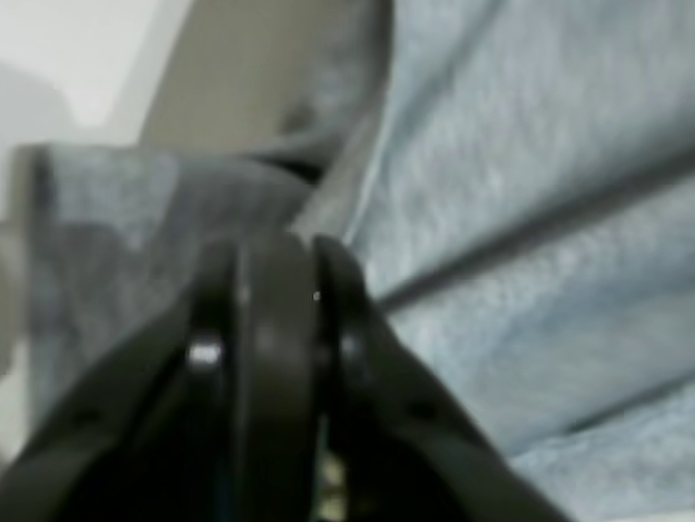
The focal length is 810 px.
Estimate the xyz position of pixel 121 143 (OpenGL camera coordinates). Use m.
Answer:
(-0.049, 0.025, -0.172)

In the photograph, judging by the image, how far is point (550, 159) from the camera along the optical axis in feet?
0.774

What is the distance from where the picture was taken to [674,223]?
0.259 m

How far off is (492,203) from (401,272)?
0.033 m

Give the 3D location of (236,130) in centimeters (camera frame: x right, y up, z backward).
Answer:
(-2.6, 2.9, -18.5)

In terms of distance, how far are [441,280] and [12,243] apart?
108 millimetres

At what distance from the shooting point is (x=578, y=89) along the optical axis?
0.783 ft

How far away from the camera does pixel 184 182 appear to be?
0.180 metres

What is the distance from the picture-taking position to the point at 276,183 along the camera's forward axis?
188 mm

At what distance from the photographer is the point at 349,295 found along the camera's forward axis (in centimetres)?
10.5

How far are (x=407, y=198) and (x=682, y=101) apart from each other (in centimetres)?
10.4

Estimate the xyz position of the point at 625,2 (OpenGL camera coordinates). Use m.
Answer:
(0.076, 0.071, -0.242)

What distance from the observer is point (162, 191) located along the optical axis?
17.8cm

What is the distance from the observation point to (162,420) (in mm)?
89

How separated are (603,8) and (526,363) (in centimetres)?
10.0

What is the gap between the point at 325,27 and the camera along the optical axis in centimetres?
19.2
